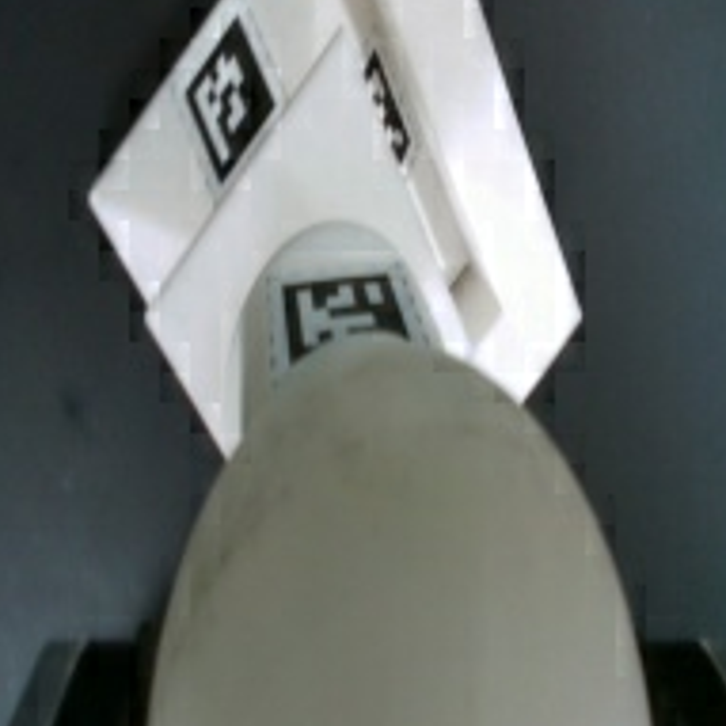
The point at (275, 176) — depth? 12.9 cm
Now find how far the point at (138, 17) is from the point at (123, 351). 5.9 cm
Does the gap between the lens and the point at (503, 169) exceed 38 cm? no
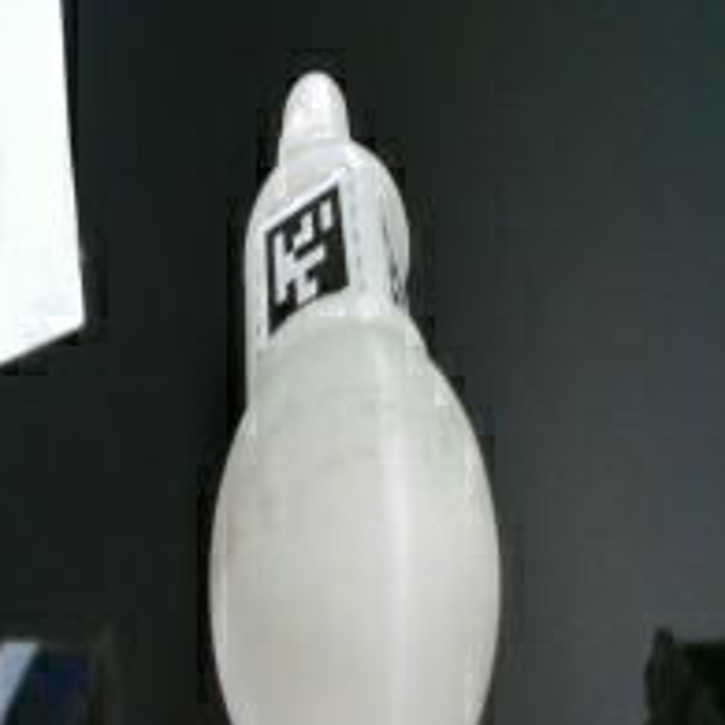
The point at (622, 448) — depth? 17.0 cm
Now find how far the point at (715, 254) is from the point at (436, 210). 8.9 cm
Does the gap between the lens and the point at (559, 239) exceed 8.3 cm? yes
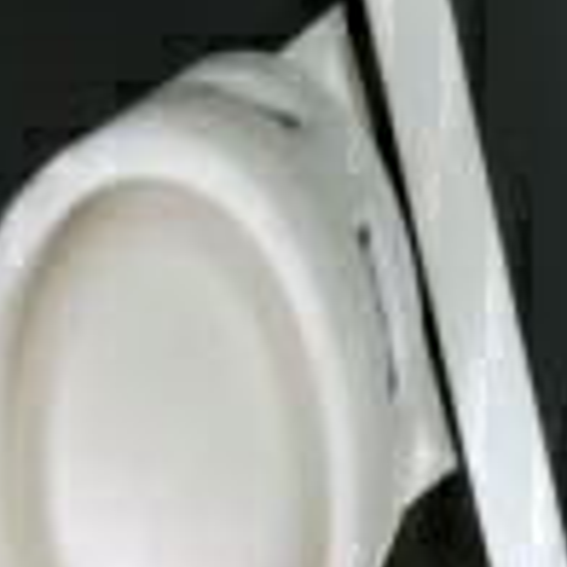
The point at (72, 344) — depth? 14.7 cm
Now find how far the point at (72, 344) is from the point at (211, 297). 2.2 cm
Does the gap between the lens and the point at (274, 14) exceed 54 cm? no
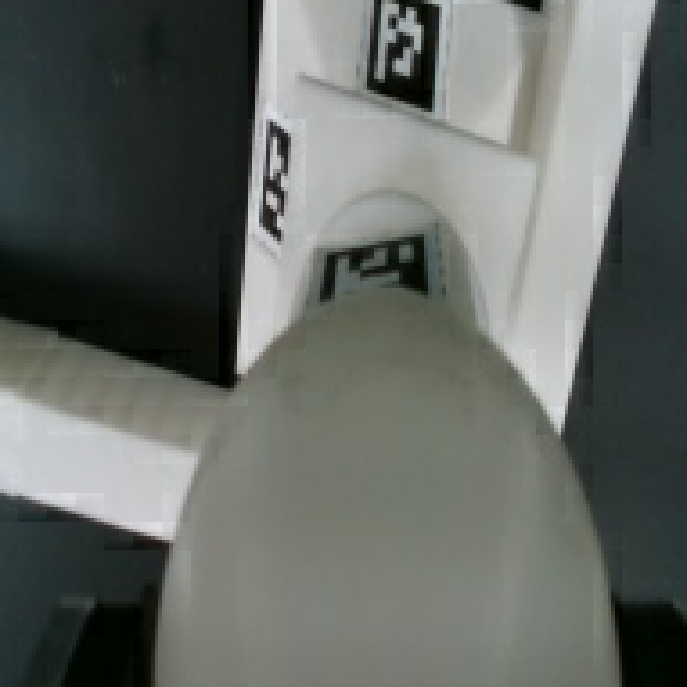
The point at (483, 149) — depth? 12.8 cm
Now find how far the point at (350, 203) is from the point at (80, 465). 10.8 cm
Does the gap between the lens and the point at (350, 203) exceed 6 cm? yes
